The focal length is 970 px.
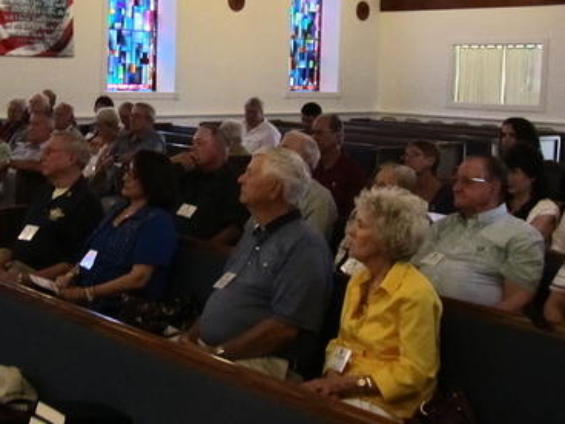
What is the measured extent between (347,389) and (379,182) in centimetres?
148

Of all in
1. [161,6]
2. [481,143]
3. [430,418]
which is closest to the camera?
[430,418]

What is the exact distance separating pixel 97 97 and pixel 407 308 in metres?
8.28

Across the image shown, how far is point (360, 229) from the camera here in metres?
2.66

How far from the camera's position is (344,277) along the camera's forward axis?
123 inches

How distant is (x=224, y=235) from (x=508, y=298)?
1686 mm

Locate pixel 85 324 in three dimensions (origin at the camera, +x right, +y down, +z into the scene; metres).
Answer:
(-0.52, 0.30, 2.53)

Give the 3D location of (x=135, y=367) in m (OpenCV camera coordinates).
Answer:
(-0.35, 0.38, 2.33)

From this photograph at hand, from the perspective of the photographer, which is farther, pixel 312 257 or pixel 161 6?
pixel 161 6

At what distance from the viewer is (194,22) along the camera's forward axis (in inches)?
443

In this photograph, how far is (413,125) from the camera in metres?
10.7

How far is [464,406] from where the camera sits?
8.17 feet

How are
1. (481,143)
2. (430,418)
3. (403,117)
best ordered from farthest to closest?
(403,117), (481,143), (430,418)

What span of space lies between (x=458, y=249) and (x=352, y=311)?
2.33 feet

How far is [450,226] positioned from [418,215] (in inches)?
29.4

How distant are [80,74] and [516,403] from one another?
8330 millimetres

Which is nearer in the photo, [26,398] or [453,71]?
[26,398]

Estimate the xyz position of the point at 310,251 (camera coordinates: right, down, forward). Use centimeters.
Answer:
(8, 12, 291)

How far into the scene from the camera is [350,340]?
2677 millimetres

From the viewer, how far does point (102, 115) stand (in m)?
6.64

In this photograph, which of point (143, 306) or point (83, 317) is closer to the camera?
point (83, 317)

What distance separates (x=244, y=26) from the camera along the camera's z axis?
465 inches

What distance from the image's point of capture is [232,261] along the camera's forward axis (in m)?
3.17
